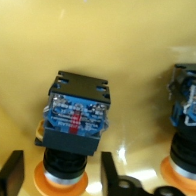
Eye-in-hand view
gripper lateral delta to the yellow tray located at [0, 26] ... left 3.6 centimetres
